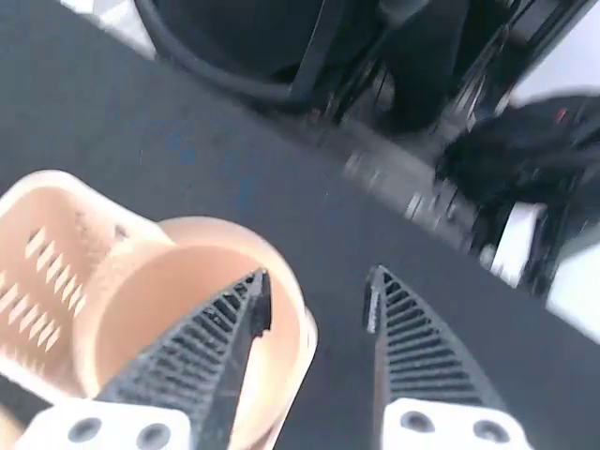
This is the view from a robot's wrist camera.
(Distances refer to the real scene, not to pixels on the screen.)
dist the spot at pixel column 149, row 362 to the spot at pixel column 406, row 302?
6.2 cm
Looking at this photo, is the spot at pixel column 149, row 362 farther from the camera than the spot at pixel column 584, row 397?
no
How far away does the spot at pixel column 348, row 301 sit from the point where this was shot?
36.8 cm
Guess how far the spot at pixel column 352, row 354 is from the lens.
34.8 cm
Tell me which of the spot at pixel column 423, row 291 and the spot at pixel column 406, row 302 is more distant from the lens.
the spot at pixel column 423, row 291
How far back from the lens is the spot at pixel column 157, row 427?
7.3 cm
